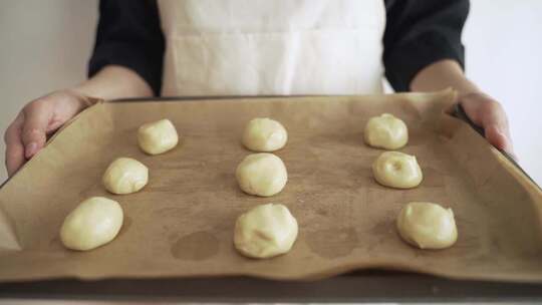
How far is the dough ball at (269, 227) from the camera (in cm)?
46.3
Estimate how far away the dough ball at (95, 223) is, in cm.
47.5
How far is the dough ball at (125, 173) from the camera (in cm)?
53.5
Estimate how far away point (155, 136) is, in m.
0.588
